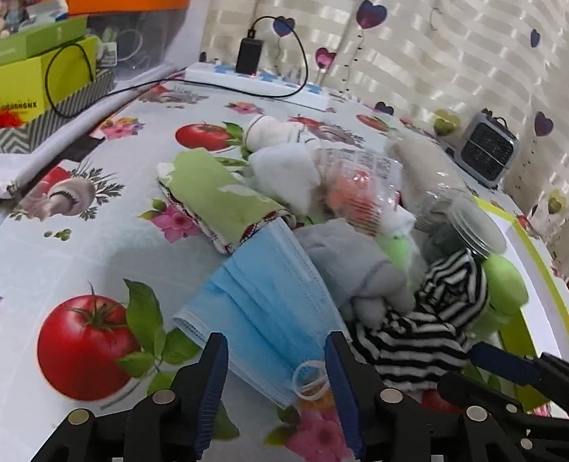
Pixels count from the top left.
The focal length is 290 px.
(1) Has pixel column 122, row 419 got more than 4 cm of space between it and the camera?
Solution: Yes.
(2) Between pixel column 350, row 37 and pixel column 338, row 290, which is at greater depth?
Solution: Pixel column 350, row 37 is deeper.
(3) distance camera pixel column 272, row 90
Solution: 46.1 cm.
